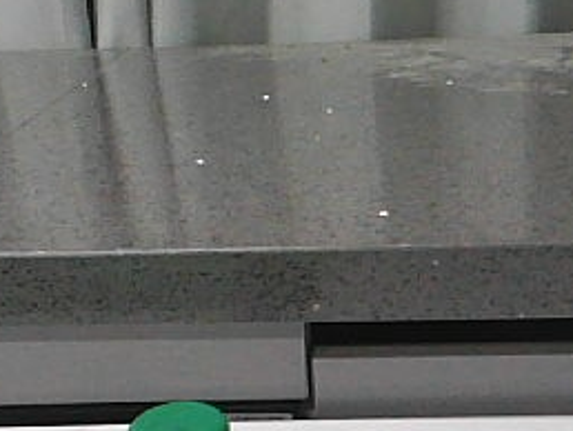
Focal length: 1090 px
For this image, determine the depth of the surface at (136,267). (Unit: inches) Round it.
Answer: 21
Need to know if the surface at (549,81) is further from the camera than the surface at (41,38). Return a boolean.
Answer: False
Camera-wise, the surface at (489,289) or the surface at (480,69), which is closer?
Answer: surface at (489,289)
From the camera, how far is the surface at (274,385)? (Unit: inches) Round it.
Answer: 22
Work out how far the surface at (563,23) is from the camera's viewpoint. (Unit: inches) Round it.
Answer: 44
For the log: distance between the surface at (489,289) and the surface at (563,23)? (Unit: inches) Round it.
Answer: 26
